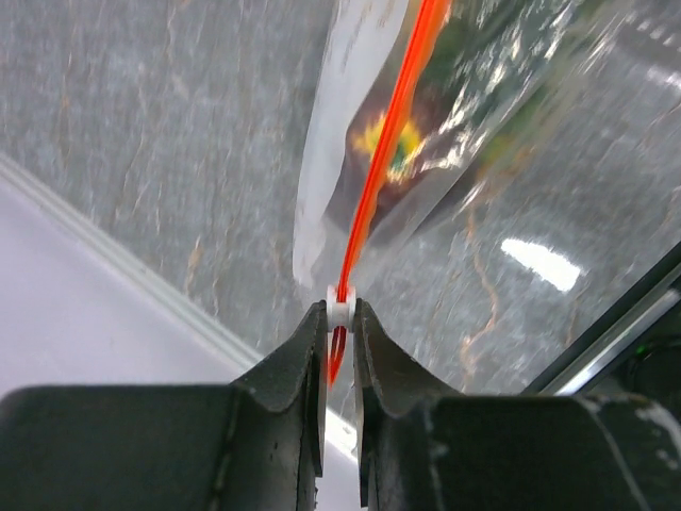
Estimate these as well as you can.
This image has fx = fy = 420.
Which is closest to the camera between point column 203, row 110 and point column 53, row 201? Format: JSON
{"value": "point column 203, row 110"}

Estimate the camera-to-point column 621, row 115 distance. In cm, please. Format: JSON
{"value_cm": 28.5}

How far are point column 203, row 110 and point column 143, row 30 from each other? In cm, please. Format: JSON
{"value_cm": 9.2}

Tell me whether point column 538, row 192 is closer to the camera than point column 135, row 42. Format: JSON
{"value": true}

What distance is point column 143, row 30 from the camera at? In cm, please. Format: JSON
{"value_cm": 37.9}

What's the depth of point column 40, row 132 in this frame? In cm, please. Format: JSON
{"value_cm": 44.8}

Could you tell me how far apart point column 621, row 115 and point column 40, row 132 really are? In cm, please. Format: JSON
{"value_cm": 54.8}

